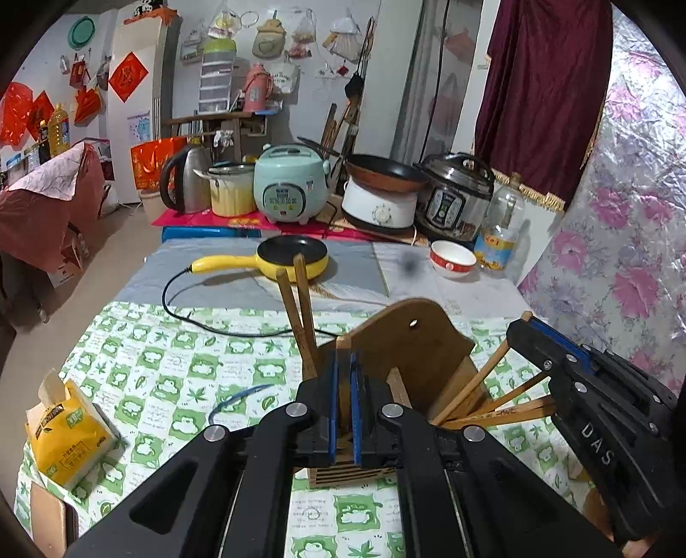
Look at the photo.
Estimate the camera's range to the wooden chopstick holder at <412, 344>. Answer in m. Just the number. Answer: 0.185
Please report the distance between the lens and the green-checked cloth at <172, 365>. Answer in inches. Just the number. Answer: 12.0
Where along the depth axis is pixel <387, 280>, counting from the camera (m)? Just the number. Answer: 0.576
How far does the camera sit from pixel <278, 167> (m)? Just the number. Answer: 0.615
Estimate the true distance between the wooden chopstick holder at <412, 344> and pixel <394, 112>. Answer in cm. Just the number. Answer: 209.7
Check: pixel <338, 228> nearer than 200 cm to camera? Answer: yes
